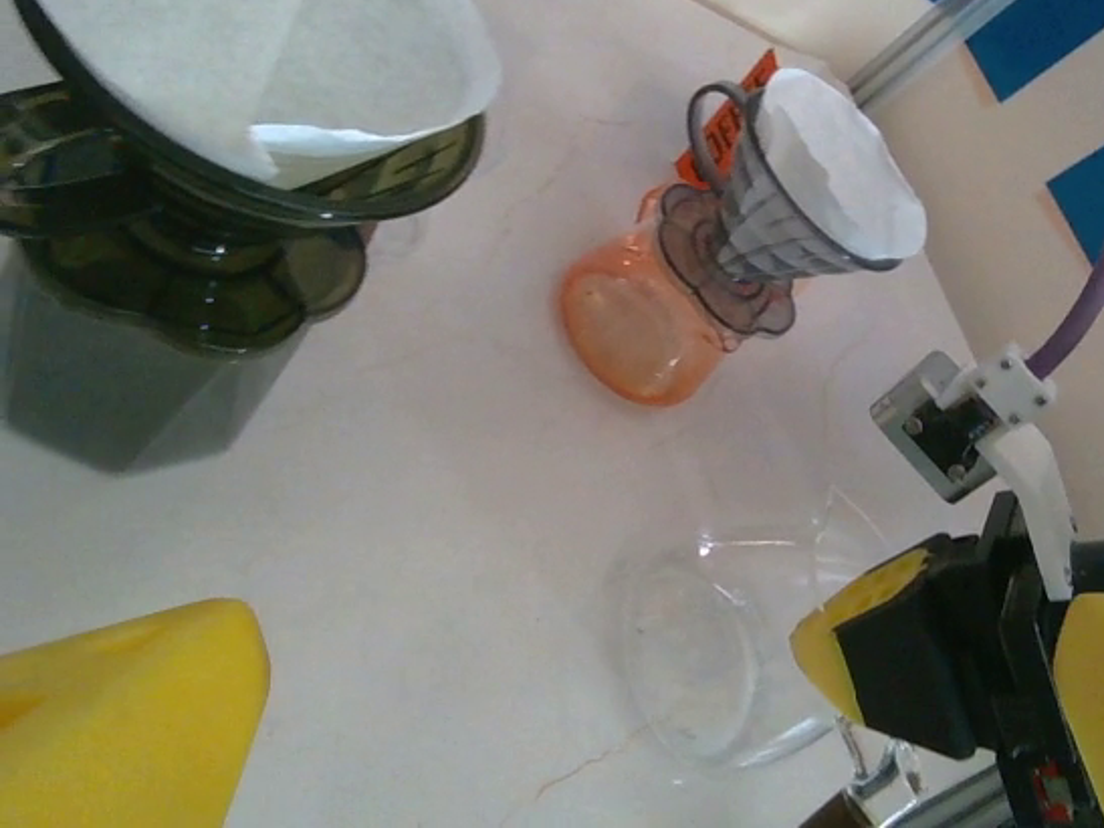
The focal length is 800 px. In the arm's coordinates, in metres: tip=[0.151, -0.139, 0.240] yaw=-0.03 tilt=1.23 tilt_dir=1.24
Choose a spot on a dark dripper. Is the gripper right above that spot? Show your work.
Dark dripper: pixel (196, 172)
Spot straight below the gripper: below the image
Gap right in the image ≈ -0.067 m
Gap up in the image ≈ 0.092 m
Image right, in the arm's axes = (cos(yaw), sin(yaw)) = (cos(-0.03), sin(-0.03)) = (1.000, -0.030)
Image up, in the arm's axes = (-sin(yaw), cos(yaw)) = (0.030, 1.000)
Move = gap right × image right + gap up × image up = -0.067 × (1.000, -0.030) + 0.092 × (0.030, 1.000) = (-0.064, 0.094) m
Target = tip + move = (0.151, -0.139) + (-0.064, 0.094) = (0.087, -0.045) m
Distance to move = √((-0.064)² + 0.094²) = 0.114 m
Lined up (within 0.02 m)? 0.114 ≥ 0.02, so no
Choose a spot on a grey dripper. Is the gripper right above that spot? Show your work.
Grey dripper: pixel (776, 213)
Spot straight below the gripper: below the image
Gap right in the image ≈ 0.132 m
Gap up in the image ≈ 0.228 m
Image right, in the arm's axes = (cos(yaw), sin(yaw)) = (cos(-0.03), sin(-0.03)) = (1.000, -0.030)
Image up, in the arm's axes = (-sin(yaw), cos(yaw)) = (0.030, 1.000)
Move = gap right × image right + gap up × image up = 0.132 × (1.000, -0.030) + 0.228 × (0.030, 1.000) = (0.139, 0.224) m
Target = tip + move = (0.151, -0.139) + (0.139, 0.224) = (0.290, 0.085) m
Distance to move = √(0.139² + 0.224²) = 0.264 m
Lined up (within 0.02 m)? 0.264 ≥ 0.02, so no
